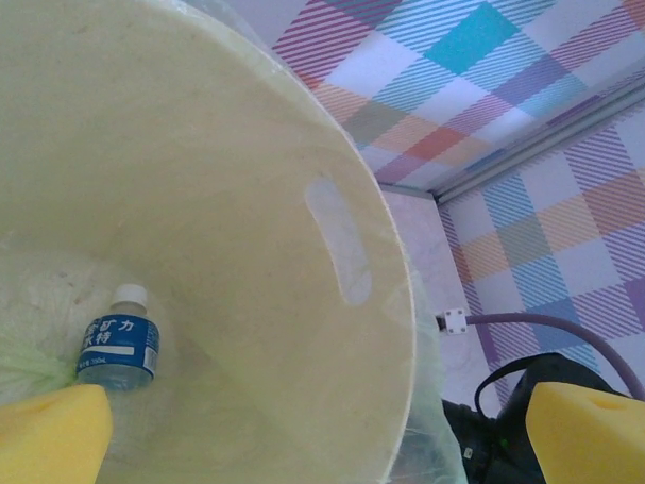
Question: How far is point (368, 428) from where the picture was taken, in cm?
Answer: 21

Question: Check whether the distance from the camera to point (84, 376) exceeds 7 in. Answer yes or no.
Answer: yes

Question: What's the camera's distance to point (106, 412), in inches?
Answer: 4

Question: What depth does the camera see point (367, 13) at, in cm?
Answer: 43

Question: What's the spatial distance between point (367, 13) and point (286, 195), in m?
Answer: 0.26

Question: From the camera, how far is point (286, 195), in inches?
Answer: 11

